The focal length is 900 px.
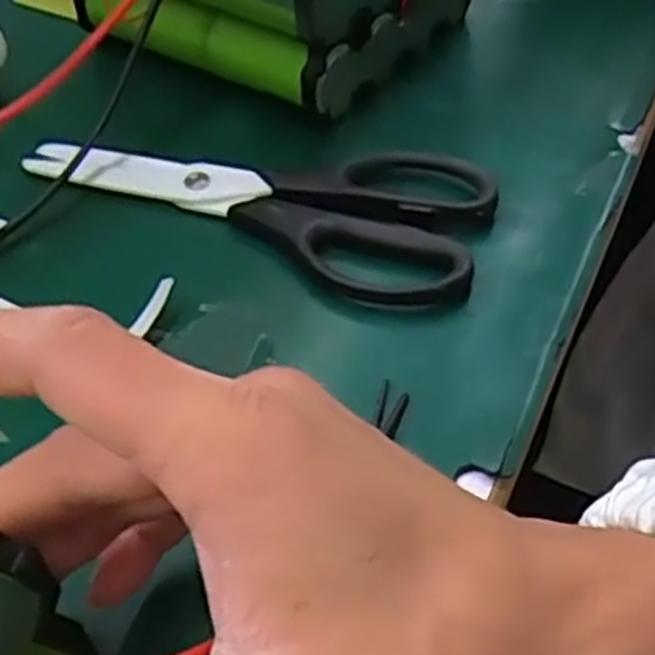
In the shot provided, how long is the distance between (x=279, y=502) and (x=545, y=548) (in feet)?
0.215

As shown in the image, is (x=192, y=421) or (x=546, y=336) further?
(x=546, y=336)

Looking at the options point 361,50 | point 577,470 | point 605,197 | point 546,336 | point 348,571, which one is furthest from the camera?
point 577,470

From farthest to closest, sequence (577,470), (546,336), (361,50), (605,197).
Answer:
(577,470)
(361,50)
(605,197)
(546,336)

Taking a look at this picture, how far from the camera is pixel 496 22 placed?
46.9 centimetres

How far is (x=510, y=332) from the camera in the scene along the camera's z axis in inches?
12.59

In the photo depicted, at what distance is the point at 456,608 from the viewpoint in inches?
6.63

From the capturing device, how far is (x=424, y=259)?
13.40 inches

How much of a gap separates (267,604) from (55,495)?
6.4 centimetres

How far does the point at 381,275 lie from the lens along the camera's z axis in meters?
0.347

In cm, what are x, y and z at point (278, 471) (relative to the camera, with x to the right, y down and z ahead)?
(-0.9, 2.6, 16.6)

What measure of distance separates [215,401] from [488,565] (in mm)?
63

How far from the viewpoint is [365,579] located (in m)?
0.164

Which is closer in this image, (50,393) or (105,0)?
(50,393)

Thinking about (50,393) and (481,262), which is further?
(481,262)

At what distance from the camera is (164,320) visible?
32.7cm

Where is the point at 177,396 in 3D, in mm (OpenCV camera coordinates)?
(-27, 13, 171)

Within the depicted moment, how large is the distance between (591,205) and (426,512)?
21.5 cm

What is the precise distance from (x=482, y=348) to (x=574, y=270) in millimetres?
48

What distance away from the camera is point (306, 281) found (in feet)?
1.118

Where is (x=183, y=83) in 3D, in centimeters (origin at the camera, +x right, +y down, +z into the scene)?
(-6.6, -11.4, 44.1)

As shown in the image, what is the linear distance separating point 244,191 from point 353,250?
5.3 cm

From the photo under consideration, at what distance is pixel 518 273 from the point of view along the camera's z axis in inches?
13.21
